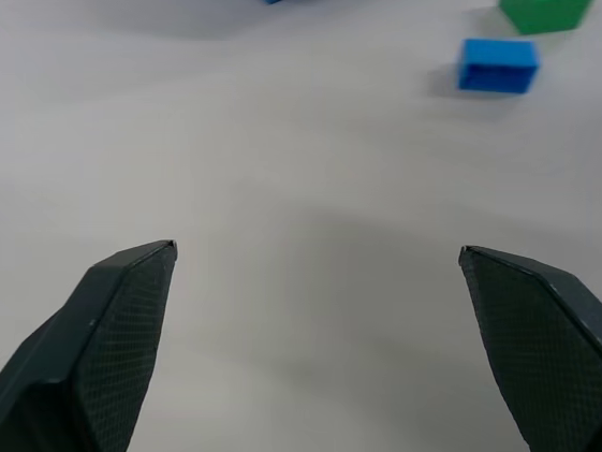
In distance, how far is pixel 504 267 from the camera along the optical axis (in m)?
0.083

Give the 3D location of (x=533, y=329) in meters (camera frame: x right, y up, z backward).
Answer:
(0.040, -0.018, -0.073)

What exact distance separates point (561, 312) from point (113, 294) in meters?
0.071

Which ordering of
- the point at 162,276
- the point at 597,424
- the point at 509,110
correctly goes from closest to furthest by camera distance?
1. the point at 597,424
2. the point at 162,276
3. the point at 509,110

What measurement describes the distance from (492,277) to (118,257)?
7.5cm

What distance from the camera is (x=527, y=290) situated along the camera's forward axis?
0.249ft

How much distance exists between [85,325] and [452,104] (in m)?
0.175

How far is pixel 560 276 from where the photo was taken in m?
0.074

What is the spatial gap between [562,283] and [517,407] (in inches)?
0.95

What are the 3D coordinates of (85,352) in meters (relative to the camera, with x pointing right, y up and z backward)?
(-0.030, -0.018, -0.058)

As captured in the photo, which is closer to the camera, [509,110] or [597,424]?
[597,424]

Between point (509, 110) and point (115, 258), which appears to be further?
point (509, 110)

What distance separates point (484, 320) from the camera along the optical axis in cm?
9.0

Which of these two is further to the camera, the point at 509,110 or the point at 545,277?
the point at 509,110

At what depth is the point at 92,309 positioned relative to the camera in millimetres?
64

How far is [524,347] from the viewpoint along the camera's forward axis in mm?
76

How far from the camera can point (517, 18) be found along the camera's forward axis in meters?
0.226

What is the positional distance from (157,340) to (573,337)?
2.93 inches

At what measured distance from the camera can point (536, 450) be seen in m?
0.071

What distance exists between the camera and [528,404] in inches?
2.91

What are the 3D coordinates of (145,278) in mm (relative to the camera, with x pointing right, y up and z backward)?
(-29, -10, -78)

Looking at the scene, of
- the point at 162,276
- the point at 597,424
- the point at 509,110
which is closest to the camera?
the point at 597,424

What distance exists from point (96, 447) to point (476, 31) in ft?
0.777
